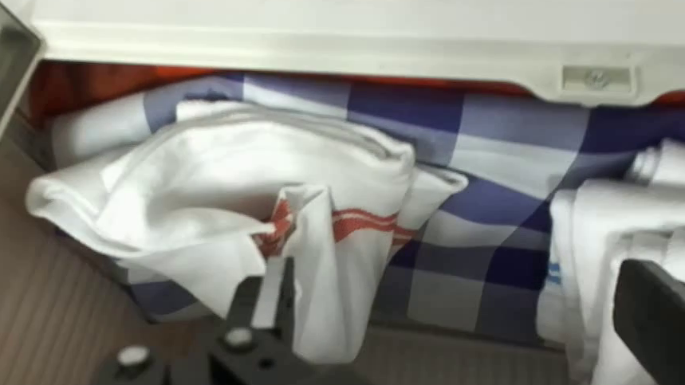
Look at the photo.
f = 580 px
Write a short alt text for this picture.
A robot gripper reaching for a crumpled white cloth on checked fabric.
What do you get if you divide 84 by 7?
12
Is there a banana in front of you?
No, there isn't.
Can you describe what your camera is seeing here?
A dark gripper is at a white cloth with red stripes, which lies on a blue-and-white checked cloth, with more folded white cloth at the right.
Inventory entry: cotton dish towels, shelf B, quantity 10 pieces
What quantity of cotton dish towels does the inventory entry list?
10 pieces
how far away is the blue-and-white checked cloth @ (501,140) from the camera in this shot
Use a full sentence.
The range from the camera to the blue-and-white checked cloth @ (501,140) is 22.1 cm.
